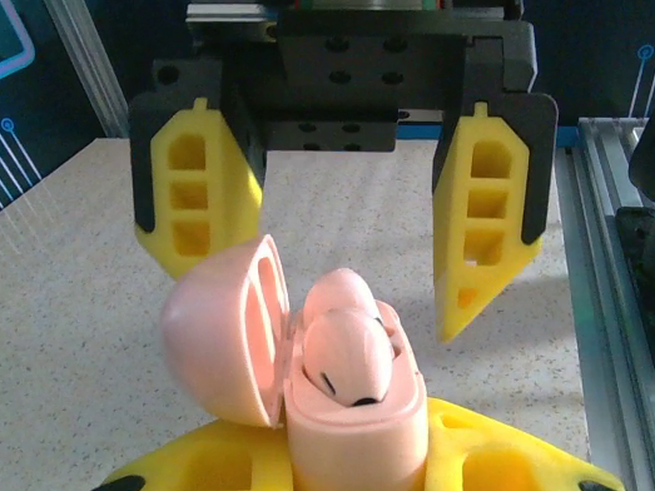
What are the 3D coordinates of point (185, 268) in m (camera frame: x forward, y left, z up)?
(0.137, 0.039, -0.006)

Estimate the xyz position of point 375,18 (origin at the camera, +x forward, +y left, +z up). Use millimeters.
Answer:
(131, -13, 61)

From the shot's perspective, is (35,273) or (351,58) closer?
(351,58)

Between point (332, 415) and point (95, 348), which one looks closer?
point (332, 415)

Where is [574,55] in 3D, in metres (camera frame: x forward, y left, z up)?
(0.587, -0.307, 0.236)

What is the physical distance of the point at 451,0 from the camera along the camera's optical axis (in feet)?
0.436

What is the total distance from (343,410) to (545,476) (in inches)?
1.06

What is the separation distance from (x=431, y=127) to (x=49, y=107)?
1.847 feet

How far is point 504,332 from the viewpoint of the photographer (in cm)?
38.4

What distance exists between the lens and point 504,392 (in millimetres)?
344

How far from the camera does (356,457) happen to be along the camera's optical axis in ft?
0.199

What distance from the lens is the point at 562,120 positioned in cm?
64.0

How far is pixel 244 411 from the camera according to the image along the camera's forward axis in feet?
0.211

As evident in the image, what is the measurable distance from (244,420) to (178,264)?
0.259 feet

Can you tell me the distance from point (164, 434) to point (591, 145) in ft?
1.829

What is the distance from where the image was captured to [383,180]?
588 millimetres

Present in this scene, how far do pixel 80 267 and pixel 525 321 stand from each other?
0.458 metres

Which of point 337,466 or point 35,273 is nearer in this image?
point 337,466

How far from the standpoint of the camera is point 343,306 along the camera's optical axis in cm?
8.3

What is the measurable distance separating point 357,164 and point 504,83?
50.5 cm

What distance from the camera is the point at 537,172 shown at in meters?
0.126

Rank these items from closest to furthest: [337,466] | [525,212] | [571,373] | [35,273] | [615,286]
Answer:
[337,466] < [525,212] < [571,373] < [615,286] < [35,273]

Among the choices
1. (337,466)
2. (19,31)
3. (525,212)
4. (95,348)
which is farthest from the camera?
(19,31)
